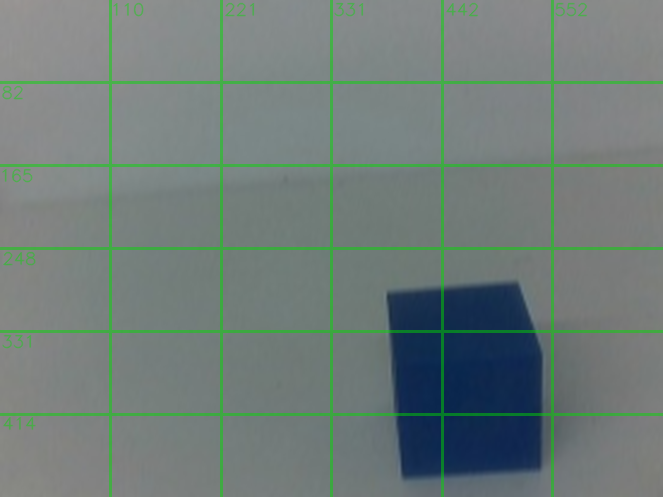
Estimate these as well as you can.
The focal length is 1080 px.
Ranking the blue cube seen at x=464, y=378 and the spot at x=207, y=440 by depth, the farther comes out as the spot at x=207, y=440.
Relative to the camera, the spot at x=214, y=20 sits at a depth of 594 mm.
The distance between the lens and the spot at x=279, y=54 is 603 mm.
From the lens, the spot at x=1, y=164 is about 635 mm away.
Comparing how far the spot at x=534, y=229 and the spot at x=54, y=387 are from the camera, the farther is the spot at x=534, y=229.
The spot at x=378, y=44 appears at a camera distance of 600 mm.
